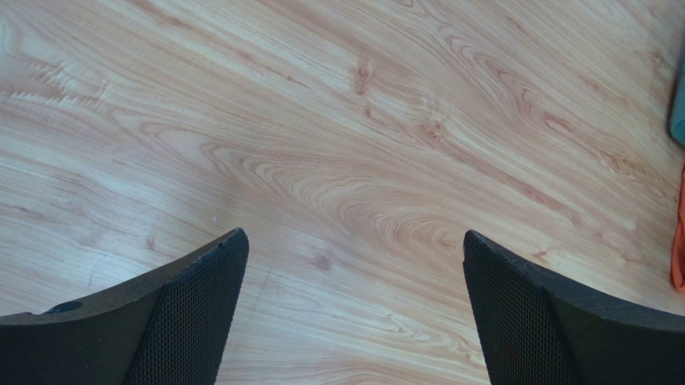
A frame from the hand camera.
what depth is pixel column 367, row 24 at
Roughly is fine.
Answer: about 0.35 m
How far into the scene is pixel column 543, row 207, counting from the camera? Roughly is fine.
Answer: about 0.42 m
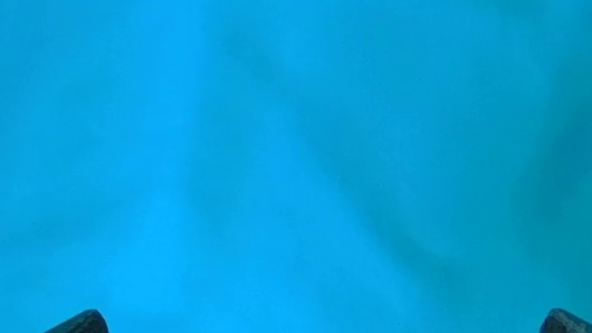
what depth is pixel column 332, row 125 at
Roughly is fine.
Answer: about 0.27 m
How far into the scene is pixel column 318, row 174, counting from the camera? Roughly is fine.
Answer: about 0.27 m
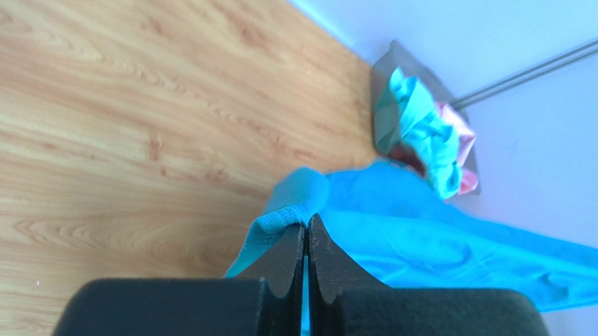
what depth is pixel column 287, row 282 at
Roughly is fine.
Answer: about 0.07 m
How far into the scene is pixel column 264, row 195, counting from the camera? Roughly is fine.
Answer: about 0.50 m
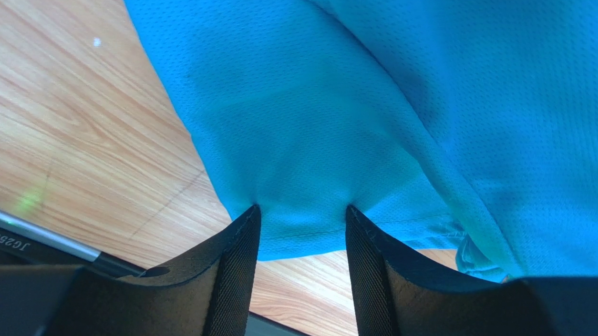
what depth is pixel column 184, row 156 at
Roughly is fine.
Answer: about 0.13 m
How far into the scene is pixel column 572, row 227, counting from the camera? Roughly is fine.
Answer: about 0.13 m
